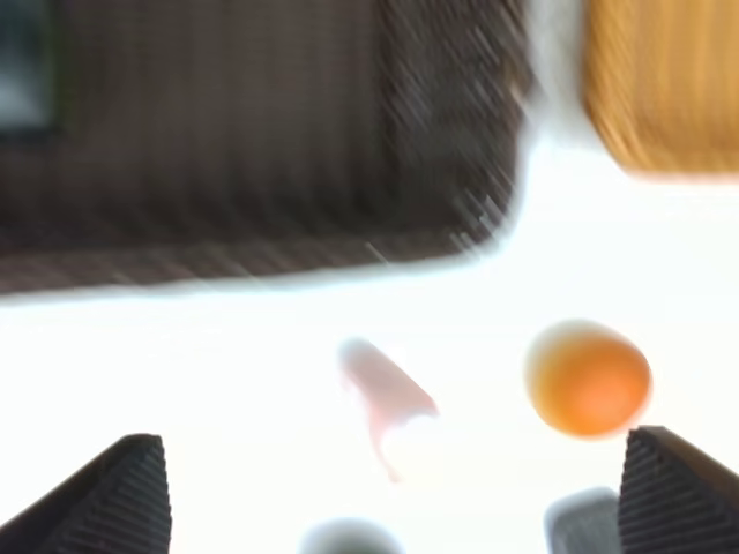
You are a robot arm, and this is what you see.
In this picture, how far from the camera is the point at (677, 67)? (Unit: cm)

40.8

Could you estimate how far the point at (476, 77) is from the camera? (Unit: cm)

31.3

distance from camera to the point at (74, 404)? (Unit: cm)

32.8

What is the depth value of the point at (161, 172)? (Unit: cm)

33.9

Guess how far the point at (117, 90) is from the lens. (Unit: cm)

33.3

